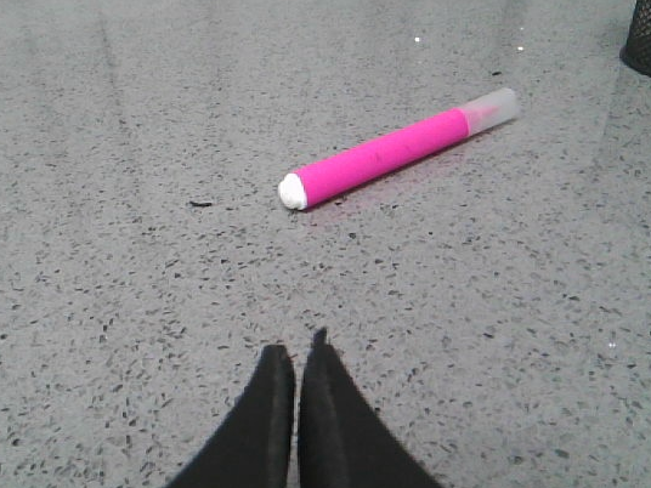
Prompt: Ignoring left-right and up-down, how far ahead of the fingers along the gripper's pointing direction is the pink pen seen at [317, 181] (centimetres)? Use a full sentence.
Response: Along where the gripper points, the separation between its tips and the pink pen seen at [317, 181] is 12.7 centimetres.

